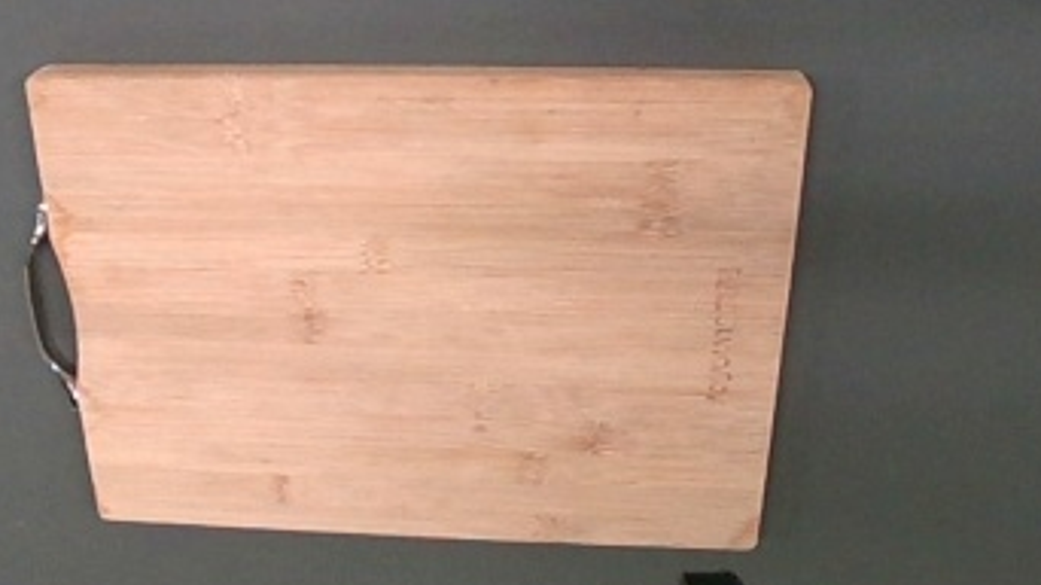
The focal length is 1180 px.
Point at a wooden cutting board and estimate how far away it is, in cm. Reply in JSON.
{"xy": [385, 300], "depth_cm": 53.5}
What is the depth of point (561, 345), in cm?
53.5
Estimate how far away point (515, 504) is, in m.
0.573
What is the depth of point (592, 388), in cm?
54.2
